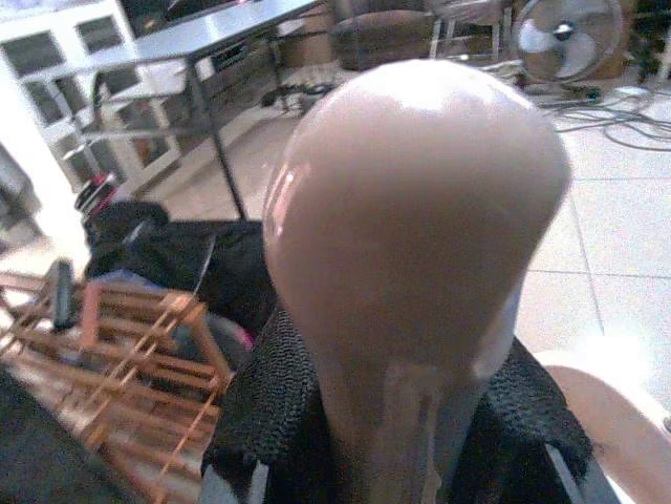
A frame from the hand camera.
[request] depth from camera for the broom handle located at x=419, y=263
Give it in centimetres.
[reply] 6.4 centimetres
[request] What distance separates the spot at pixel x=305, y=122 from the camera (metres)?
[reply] 0.075 metres
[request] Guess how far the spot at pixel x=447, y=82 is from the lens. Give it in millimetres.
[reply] 67 millimetres
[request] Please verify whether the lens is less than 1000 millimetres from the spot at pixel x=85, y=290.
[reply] yep
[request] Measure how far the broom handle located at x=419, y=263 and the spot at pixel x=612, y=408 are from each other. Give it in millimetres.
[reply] 459 millimetres
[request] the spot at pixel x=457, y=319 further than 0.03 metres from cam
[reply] yep
